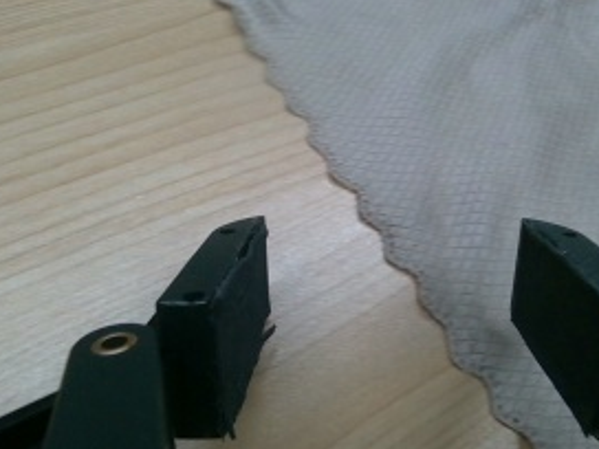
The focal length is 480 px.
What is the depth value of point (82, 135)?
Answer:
Roughly 131 millimetres from the viewpoint.
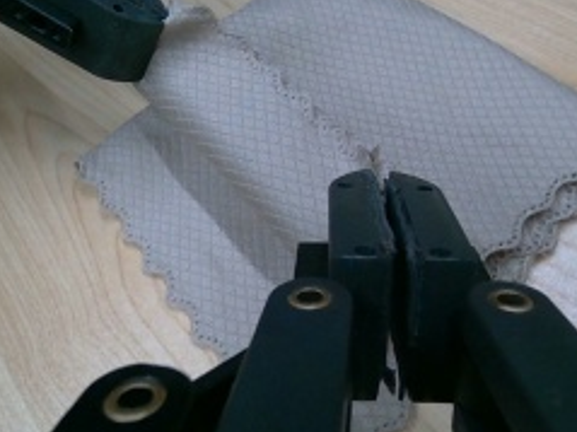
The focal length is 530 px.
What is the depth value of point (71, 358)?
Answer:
Roughly 147 millimetres from the viewpoint.
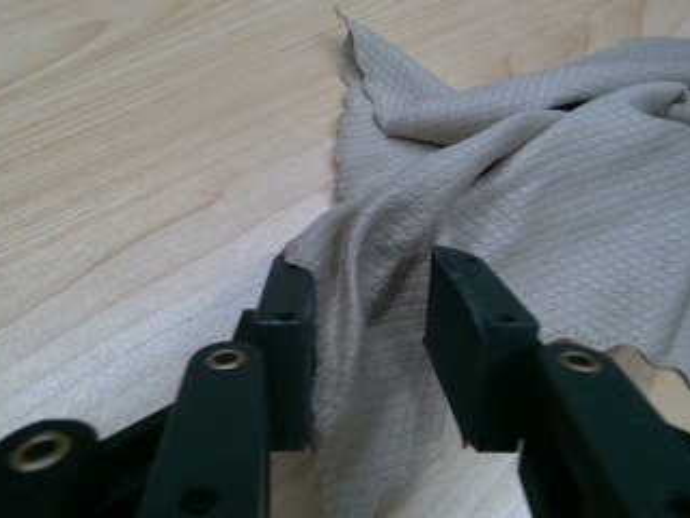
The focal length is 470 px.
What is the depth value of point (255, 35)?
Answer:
Roughly 184 millimetres from the viewpoint.
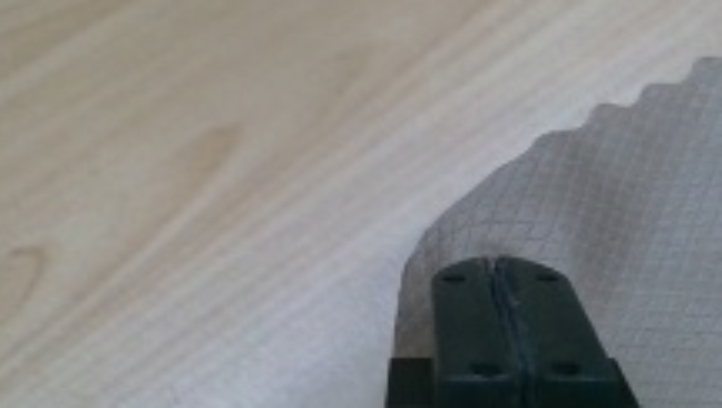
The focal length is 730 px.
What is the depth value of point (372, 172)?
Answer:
Roughly 162 millimetres from the viewpoint.
